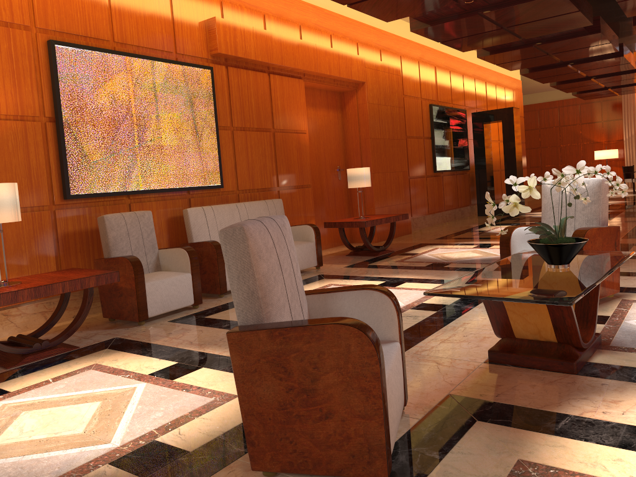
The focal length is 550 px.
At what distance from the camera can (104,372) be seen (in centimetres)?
350

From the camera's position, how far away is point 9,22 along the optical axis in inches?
187

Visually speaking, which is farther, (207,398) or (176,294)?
(176,294)

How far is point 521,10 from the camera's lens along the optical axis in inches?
303

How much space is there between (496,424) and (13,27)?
491cm

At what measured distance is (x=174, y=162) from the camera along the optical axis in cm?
608

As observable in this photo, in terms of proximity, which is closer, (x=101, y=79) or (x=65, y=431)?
(x=65, y=431)

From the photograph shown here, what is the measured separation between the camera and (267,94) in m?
7.46

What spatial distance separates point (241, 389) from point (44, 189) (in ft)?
12.3

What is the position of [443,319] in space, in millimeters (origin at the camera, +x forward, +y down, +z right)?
(4148, 777, 943)

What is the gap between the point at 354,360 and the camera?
1916mm

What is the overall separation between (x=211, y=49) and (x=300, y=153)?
205 centimetres

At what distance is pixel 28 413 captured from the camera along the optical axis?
292 cm

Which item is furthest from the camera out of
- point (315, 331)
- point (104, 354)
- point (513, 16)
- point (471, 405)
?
point (513, 16)

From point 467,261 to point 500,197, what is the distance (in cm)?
928

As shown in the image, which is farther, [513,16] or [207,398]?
[513,16]

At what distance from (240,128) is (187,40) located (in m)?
1.26

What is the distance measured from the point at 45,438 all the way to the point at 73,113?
340cm

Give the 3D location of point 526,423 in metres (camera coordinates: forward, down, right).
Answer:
(2.36, 0.89, 0.90)

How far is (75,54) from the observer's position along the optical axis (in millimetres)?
5177

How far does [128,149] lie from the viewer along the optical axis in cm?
561

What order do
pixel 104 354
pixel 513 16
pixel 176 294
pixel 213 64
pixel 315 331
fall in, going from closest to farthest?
pixel 315 331 < pixel 104 354 < pixel 176 294 < pixel 213 64 < pixel 513 16

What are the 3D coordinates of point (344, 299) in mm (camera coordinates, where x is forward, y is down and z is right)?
(2549, 382, 122)
